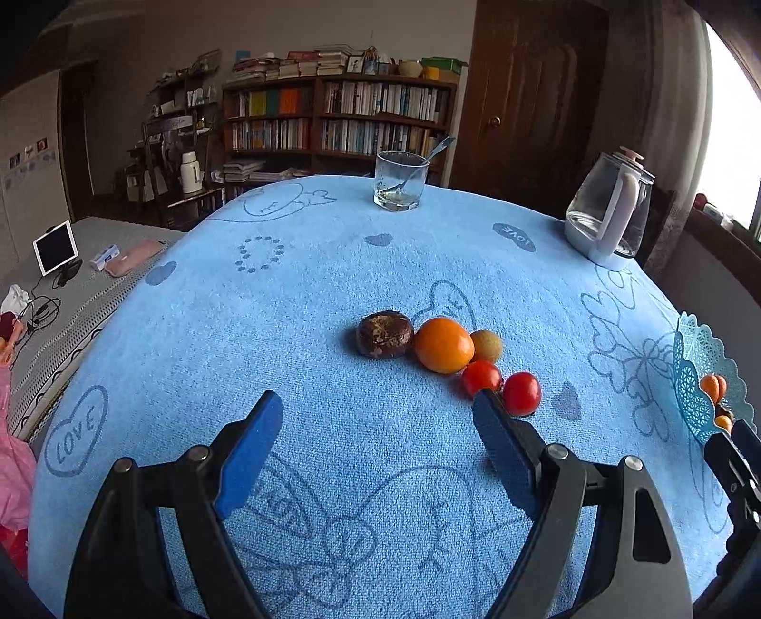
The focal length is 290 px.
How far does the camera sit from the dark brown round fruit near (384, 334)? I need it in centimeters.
Estimated at 19.0 cm.
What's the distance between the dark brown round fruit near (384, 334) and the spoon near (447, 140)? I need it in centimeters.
Best guess: 27.8 cm.
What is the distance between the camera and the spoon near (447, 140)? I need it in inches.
Looks like 12.5 in.
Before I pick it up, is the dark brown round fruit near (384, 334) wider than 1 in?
yep
